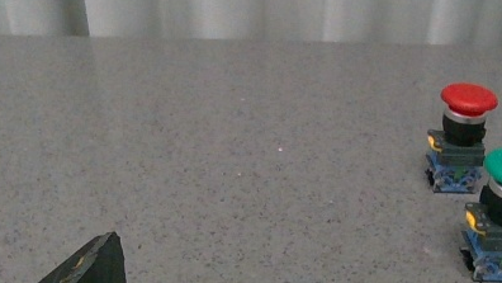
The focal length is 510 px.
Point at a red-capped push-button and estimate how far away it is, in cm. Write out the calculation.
Location: (468, 99)
Edges: (441, 96), (497, 104)
Size in the image = sqrt((497 - 441)^2 + (104 - 96)^2) = 57 px
Real size: about 3.7 cm
Distance = focal length * real size / size in the image = 510 * 3.7 / 57 = 33.1 cm
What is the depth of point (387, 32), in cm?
68.8
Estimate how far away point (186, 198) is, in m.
0.368
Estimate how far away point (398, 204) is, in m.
0.366
